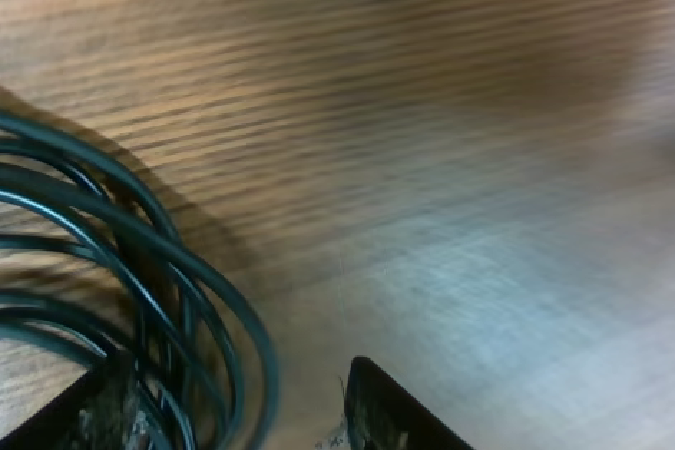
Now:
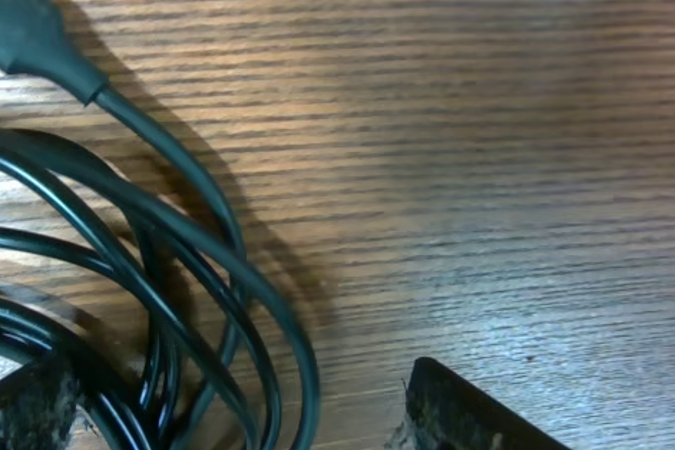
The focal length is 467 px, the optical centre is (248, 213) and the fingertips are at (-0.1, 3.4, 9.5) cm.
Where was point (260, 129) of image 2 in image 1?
[128, 131]
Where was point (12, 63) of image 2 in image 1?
out of view
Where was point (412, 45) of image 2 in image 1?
[250, 35]
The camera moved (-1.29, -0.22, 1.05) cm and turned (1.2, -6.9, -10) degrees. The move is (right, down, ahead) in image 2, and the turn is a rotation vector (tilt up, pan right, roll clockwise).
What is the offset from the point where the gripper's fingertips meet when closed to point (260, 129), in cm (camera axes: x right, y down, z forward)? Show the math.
Match in image 1: (128, 131)
Lens distortion: small
Corrected for the turn = (128, 131) rotated by (-1.2, 6.9, 10) degrees = (201, 128)
Shift in x = 201 - 260 = -59 px
Pixels from centre = 201 - 248 = -47 px
Depth = (focal length · move right - pixels from centre · move ahead) / shift = (467 · (-1.29) - (-47) · 1.05) / (-59) = (-602.43 - (-49.35)) / (-59) = -553.08 / (-59) = 9.4 cm
Right of the camera = (x - centre x) · depth / focal length = (260 - 248) · 9.4 / 467 = 0.2 cm
Down from the camera = (y - centre y) · depth / focal length = (129 - 213) · 9.4 / 467 = -1.7 cm
Offset = (right, down, depth) - fingertips = (0.2, -1.7, 9.4) - (-0.1, 3.4, 9.5) = (0.3, -5.1, -0.1) cm
Between the fingers? no
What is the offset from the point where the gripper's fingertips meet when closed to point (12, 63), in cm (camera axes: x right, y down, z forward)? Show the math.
Match in image 1: out of view, so can't triangulate
Depth ≈ 7.6 cm
Right of the camera = (x - centre x) · depth / focal length = (12 - 248) · 7.6 / 467 = -3.8 cm
Down from the camera = (y - centre y) · depth / focal length = (63 - 213) · 7.6 / 467 = -2.4 cm
Offset = (right, down, depth) - fingertips = (-3.8, -2.4, 7.6) - (-0.1, 3.4, 9.5) = (-3.7, -5.8, -1.9) cm
Between the fingers? no
